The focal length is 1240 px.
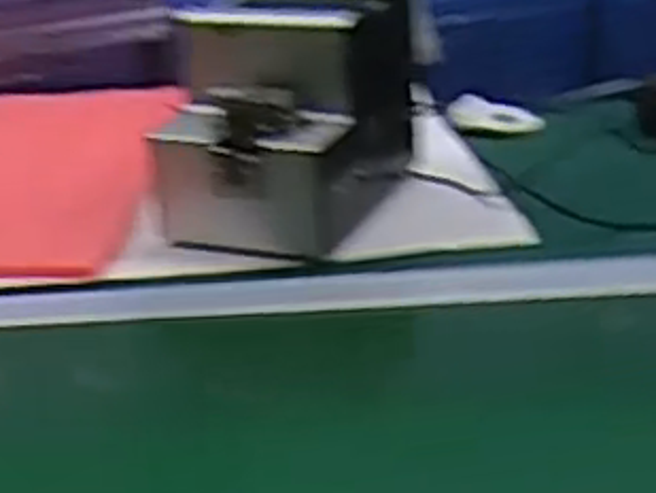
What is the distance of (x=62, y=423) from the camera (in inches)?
46.82

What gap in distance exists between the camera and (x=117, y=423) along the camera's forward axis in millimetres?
1198

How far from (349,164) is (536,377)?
457mm

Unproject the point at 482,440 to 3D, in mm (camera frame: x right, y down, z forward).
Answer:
(150, 188, 1205)

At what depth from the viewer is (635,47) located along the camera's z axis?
1218mm

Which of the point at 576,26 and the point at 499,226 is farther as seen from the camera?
the point at 576,26

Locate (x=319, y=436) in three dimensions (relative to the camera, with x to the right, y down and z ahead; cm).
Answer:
(-0.8, 18.7, 122.1)

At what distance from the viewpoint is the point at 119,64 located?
1158 mm

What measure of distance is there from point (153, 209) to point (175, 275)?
0.050 metres

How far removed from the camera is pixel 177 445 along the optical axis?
120.8 cm

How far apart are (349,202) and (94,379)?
47.1 centimetres

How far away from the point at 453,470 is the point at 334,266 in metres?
0.464

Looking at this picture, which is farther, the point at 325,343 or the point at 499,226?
the point at 325,343

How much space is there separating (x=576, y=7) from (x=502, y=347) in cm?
33.4

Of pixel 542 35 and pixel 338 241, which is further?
pixel 542 35

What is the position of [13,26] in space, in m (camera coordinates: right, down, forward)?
(-0.296, -0.207, 1.163)

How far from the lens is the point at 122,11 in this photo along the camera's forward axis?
1143 millimetres

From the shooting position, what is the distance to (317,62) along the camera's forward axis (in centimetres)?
81.8

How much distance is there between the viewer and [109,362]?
1196 millimetres

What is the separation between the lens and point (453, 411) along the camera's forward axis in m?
1.211

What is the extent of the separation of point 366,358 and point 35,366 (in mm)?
321
